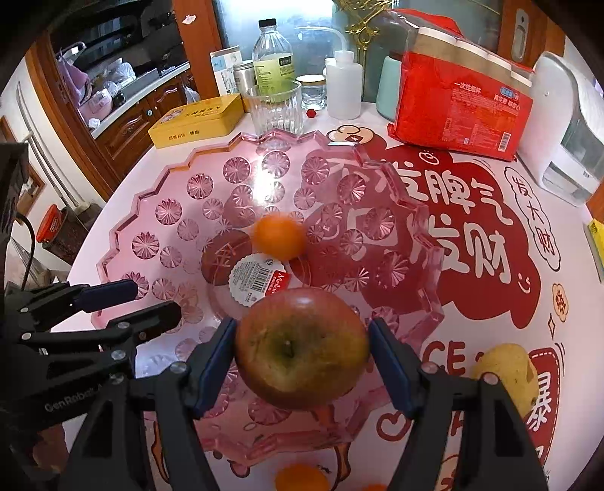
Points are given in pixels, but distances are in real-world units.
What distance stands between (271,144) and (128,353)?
22.1 cm

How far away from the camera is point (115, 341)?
7.8cm

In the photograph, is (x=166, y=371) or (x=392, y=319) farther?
(x=392, y=319)

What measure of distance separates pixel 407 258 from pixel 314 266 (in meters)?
0.088

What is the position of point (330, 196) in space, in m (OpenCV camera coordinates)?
(0.026, -0.061, 0.212)

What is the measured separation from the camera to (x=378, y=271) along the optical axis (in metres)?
0.167

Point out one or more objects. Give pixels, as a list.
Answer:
- yellow pear [506,374]

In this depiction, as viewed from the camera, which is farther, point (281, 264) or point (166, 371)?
point (281, 264)

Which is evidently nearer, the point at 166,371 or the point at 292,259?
the point at 166,371

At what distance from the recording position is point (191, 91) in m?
1.186

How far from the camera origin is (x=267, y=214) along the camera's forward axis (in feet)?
0.778

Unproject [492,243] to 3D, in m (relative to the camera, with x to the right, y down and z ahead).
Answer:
(0.229, -0.020, 0.210)

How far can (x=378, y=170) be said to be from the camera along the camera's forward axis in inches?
6.97

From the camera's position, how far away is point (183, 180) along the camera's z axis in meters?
0.213

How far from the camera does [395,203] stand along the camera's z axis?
0.166 m

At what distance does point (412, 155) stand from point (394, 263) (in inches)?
9.07

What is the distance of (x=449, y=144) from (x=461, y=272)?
8.82 inches

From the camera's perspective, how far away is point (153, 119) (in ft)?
3.261
